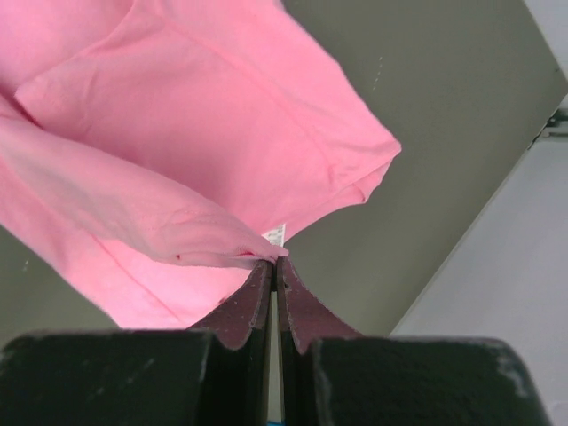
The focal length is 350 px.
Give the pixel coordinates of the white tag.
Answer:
[275,234]

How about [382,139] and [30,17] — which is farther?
[382,139]

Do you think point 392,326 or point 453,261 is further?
point 453,261

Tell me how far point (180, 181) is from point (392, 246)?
228mm

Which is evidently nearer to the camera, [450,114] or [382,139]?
[382,139]

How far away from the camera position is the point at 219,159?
0.910 feet

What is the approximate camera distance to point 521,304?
36.8 centimetres

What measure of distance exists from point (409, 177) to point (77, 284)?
12.31 inches

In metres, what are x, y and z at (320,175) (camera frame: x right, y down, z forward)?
(0.033, -0.036, 0.308)

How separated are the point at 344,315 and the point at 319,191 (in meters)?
0.15

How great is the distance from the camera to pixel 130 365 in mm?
32

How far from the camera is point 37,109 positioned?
23.1 centimetres

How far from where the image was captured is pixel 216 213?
19.2 centimetres

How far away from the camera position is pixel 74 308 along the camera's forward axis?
0.908 feet

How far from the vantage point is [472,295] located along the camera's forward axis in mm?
414

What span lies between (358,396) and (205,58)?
0.27 m

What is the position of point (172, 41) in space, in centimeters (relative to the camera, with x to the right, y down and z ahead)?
(-7.9, -12.4, 24.4)

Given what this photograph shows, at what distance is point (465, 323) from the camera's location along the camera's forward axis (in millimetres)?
402
